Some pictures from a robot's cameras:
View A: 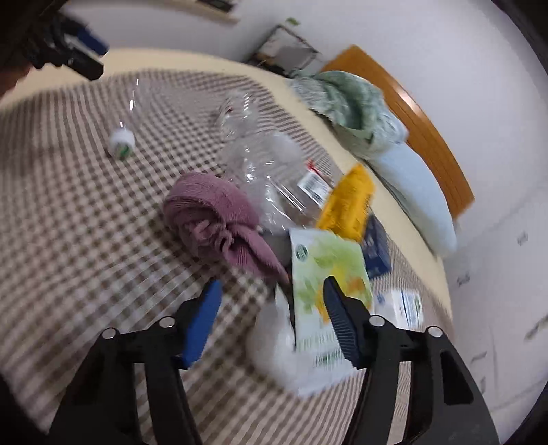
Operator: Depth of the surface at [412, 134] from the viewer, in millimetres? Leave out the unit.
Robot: 1266
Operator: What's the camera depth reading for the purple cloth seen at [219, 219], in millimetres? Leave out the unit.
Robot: 149
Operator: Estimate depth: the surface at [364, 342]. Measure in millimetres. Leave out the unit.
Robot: 62
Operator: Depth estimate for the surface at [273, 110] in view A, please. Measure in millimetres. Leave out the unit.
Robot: 467
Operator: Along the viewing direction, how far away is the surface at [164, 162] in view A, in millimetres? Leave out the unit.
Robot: 203
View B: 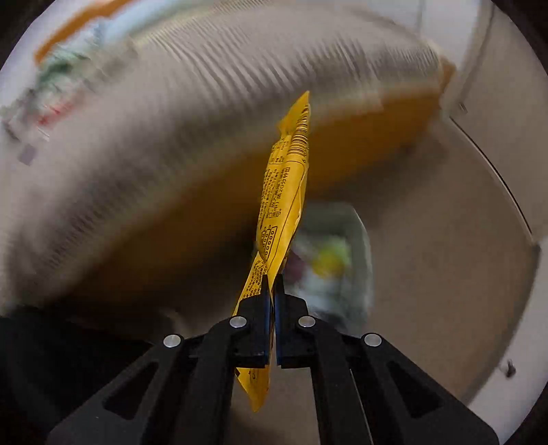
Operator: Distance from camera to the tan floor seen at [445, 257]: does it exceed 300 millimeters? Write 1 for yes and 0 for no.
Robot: 1
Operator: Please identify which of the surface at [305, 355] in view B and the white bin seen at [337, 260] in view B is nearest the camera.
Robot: surface at [305, 355] in view B
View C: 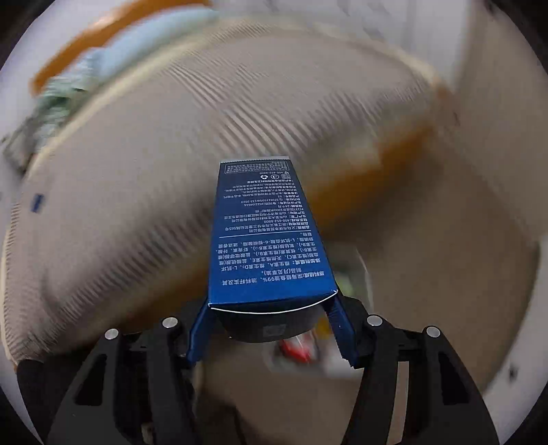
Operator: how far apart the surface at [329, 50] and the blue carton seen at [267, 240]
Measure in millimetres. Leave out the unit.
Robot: 526
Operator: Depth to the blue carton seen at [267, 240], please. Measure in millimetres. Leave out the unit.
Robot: 115
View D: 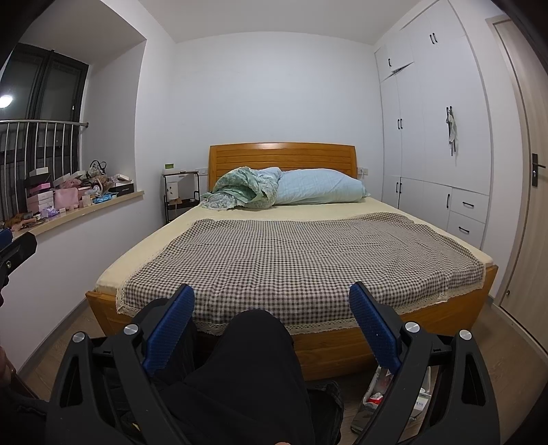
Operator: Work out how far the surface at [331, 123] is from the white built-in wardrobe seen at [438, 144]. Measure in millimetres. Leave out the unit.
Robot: 1280
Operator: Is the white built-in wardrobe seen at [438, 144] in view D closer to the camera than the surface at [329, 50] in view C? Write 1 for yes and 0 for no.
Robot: 0
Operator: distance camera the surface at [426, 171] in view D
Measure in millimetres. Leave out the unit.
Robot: 1530
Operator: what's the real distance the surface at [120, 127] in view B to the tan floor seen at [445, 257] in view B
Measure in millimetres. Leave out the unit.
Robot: 830
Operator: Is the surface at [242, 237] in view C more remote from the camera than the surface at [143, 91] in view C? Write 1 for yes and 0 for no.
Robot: 0
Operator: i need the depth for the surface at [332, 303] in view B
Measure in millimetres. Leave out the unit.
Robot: 461
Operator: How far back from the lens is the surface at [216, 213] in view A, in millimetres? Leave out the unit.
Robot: 148
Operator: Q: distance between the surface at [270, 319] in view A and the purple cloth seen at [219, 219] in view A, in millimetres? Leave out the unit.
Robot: 85
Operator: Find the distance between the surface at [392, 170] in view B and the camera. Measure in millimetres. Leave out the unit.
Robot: 639
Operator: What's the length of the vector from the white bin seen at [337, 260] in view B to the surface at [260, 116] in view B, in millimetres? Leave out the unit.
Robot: 372
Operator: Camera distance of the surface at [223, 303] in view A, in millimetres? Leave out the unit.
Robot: 166
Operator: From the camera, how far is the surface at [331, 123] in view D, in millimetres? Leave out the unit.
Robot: 2199
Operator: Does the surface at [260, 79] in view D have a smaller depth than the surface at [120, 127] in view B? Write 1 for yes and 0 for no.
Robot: 0
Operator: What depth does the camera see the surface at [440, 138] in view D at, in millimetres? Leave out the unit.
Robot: 1234
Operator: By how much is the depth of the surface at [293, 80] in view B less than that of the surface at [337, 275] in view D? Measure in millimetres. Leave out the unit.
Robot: 389
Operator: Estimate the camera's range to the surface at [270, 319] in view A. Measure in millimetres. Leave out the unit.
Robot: 152
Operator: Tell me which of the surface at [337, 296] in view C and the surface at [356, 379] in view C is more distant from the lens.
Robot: surface at [356, 379] in view C
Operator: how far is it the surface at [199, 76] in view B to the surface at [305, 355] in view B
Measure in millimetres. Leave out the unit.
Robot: 272
